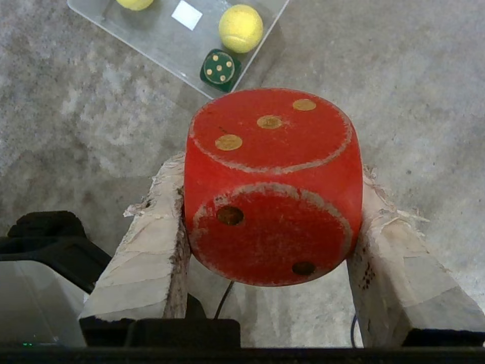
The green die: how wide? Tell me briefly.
The green die: about 5.6cm.

